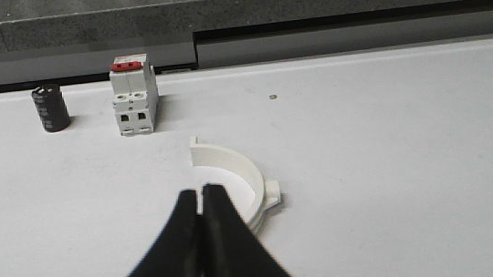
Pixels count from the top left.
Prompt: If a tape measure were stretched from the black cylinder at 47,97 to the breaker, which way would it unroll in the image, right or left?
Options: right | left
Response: right

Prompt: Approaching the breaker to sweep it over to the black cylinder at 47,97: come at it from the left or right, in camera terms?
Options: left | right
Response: right

